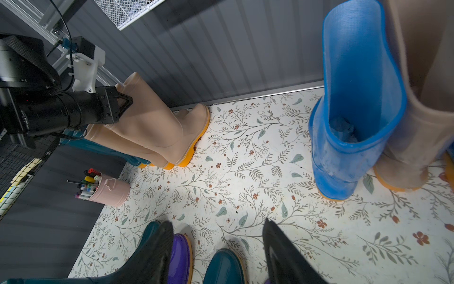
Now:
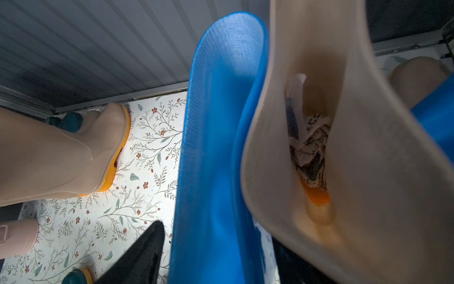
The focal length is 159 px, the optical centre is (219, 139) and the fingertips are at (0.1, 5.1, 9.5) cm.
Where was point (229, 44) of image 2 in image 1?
[341, 21]
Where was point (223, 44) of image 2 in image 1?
[337, 21]
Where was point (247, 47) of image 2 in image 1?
[354, 21]
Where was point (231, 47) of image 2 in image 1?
[341, 23]
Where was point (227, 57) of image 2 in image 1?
[336, 30]
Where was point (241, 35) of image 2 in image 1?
[351, 13]
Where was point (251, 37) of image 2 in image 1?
[361, 13]
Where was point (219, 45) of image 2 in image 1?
[334, 20]
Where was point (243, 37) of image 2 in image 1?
[353, 14]
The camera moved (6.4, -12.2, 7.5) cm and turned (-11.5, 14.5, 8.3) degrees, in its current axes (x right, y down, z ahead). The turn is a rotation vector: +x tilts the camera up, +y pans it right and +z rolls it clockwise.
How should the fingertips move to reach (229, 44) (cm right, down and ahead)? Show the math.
Match in image 1: (341, 21)
Lens distortion: small, but non-square pixels can throw off triangulation
Depth ≈ 10.5 cm
Right of the camera ≈ 0.7 cm
Down from the camera ≈ -5.8 cm
From the fingertips = (right, down, depth) - fingertips = (0.7, -5.8, 10.5) - (0.1, 5.1, 9.5) = (0.6, -10.9, 1.0) cm
Is that point where the fingertips would close? no
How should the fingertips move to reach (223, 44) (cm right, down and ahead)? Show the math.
Match in image 1: (337, 21)
Lens distortion: small, but non-square pixels can throw off triangulation
Depth ≈ 10.5 cm
Right of the camera ≈ 0.2 cm
Down from the camera ≈ -5.8 cm
From the fingertips = (right, down, depth) - fingertips = (0.2, -5.8, 10.5) - (0.1, 5.1, 9.5) = (0.1, -10.9, 1.0) cm
Is that point where the fingertips would close? no
